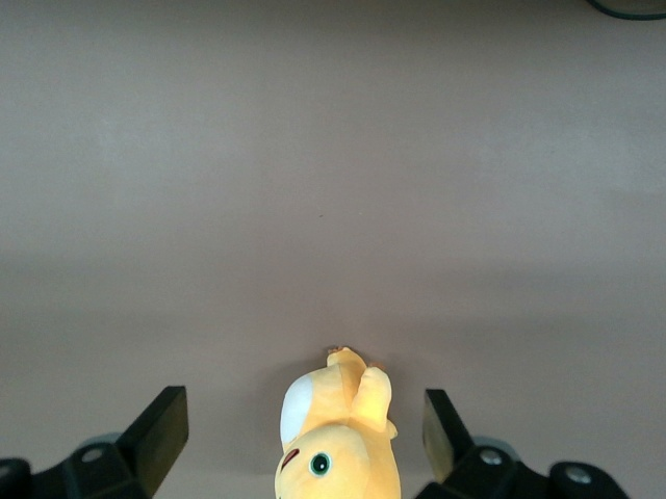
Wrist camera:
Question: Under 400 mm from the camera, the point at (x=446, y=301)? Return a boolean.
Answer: False

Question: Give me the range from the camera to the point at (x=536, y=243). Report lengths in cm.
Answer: 52.5 cm

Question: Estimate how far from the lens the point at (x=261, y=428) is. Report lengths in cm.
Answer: 55.6 cm

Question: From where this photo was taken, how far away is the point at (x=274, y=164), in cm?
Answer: 51.5 cm

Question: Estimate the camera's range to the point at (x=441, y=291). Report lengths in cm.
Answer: 53.2 cm

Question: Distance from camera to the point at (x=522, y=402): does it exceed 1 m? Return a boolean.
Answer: False

